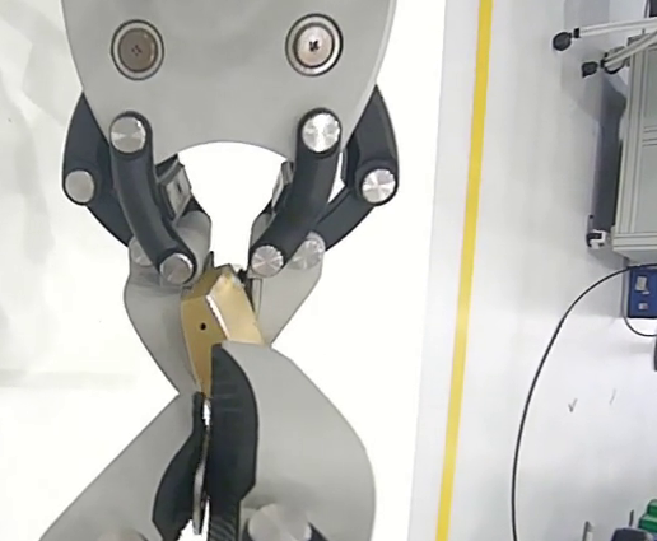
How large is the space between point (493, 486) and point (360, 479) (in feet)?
8.189

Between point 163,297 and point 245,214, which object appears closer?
point 163,297

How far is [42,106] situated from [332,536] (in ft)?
0.810

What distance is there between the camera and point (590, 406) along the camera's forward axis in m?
3.152

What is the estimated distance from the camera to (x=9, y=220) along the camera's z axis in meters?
0.251

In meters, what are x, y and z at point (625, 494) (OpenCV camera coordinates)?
(1.696, 1.275, 3.714)

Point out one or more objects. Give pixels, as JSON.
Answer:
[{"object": "key", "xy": [204, 407]}, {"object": "small brass padlock", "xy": [217, 326]}]

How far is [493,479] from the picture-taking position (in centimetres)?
237.8

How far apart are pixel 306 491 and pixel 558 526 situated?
10.604 ft

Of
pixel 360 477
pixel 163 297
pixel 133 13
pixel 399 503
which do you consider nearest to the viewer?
pixel 360 477

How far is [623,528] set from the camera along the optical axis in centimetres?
351.1

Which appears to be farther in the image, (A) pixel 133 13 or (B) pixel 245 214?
(B) pixel 245 214

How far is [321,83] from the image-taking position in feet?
0.465

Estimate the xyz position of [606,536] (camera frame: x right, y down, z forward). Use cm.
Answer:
(152.9, 144.3, 349.1)

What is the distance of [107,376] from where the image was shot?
0.287 m

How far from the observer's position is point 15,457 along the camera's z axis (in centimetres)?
24.4

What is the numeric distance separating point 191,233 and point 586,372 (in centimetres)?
319.2

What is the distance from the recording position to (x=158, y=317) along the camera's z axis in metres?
0.162
